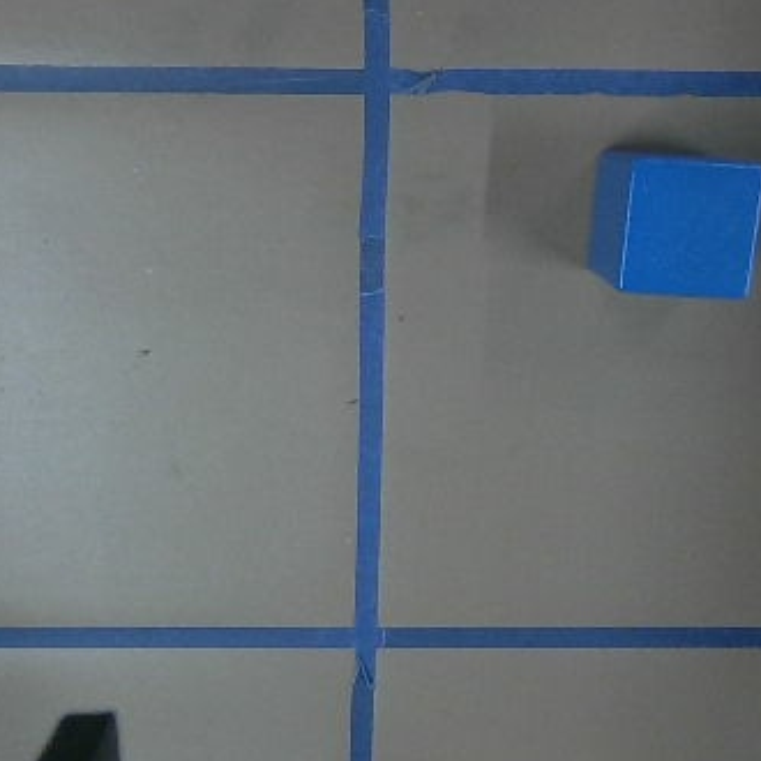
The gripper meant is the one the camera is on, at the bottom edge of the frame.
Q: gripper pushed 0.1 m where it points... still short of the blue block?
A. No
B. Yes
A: B. Yes
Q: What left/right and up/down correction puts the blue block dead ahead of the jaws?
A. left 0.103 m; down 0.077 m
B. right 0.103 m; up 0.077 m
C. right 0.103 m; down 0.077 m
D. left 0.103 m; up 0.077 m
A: B. right 0.103 m; up 0.077 m
